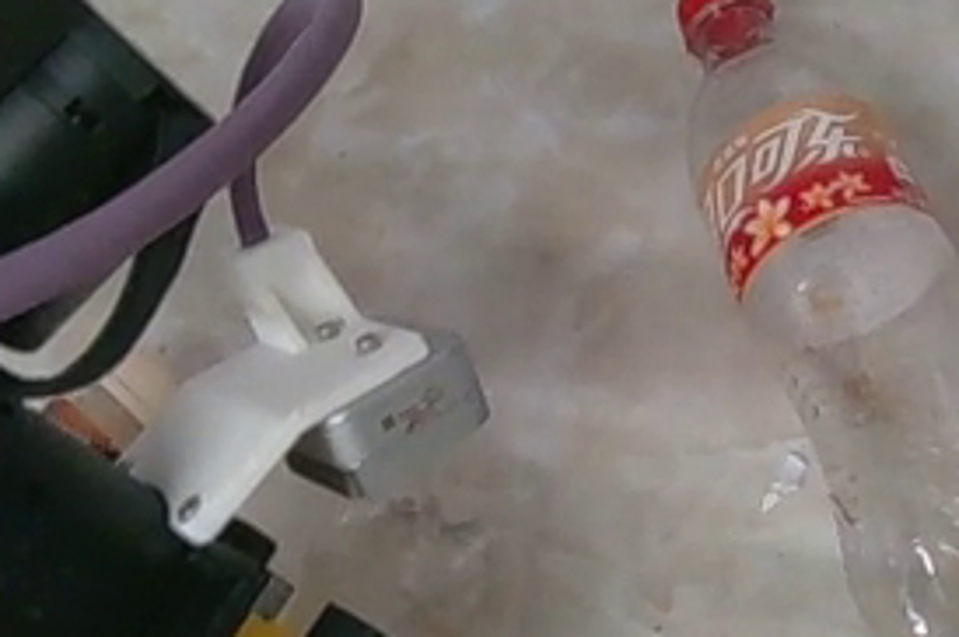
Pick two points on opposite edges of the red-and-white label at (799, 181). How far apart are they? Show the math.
Actual span ≈ 5.7 cm
Endpoints: (711, 223), (892, 138)
Span in the image = √((892 - 711)² + (223 - 138)²) = 200 px
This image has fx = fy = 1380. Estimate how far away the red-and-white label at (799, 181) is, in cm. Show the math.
Distance = focal length · actual span / span in the image = 1380 · 5.7 / 200 = 39.3 cm
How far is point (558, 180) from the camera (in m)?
0.487
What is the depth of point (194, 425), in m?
0.309
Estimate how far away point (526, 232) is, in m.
0.478
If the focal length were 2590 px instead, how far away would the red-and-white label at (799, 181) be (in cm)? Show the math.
Distance = focal length · actual span / span in the image = 2590 · 5.7 / 200 = 73.8 cm
